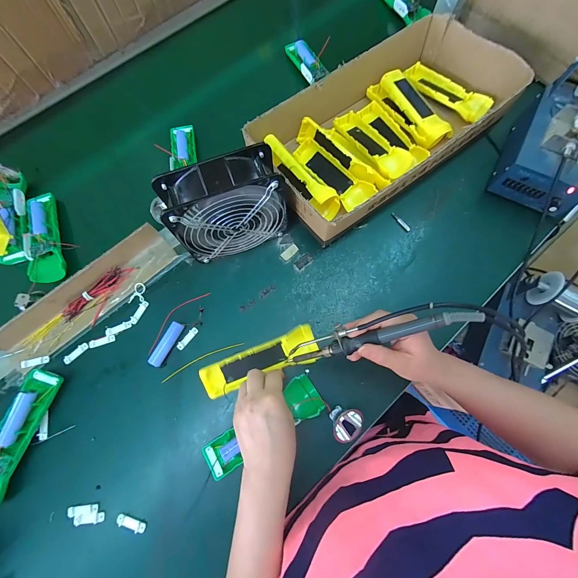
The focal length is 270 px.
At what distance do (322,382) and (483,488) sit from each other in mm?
201

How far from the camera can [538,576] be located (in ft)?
0.54

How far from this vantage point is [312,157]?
0.47 metres

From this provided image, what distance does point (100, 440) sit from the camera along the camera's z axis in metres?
0.38

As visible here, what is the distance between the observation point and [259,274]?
43.5 cm

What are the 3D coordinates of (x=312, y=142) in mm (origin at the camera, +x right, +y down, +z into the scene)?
(40, -252, 467)

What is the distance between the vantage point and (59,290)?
387 mm

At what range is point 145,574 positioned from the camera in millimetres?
330

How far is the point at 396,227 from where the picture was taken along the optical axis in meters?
0.45

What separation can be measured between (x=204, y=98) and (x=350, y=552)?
3.063 feet

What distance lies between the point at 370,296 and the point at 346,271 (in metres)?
0.05

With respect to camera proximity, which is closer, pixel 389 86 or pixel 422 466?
pixel 422 466

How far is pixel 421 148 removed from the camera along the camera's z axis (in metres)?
0.44

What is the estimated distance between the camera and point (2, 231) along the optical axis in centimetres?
43.8

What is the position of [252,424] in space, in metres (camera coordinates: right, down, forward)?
(-0.039, 0.142, 0.288)

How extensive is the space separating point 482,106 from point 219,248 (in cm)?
52.0

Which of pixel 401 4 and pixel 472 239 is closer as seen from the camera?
pixel 472 239

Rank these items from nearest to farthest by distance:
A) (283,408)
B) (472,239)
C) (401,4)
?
(283,408) → (472,239) → (401,4)

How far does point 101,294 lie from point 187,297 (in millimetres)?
132

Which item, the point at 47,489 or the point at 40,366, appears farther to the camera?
the point at 40,366

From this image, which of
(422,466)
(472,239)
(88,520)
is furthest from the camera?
(472,239)

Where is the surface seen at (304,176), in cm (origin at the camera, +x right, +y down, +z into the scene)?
(2.4, -17.3, 41.8)

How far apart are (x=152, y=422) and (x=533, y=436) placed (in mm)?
474
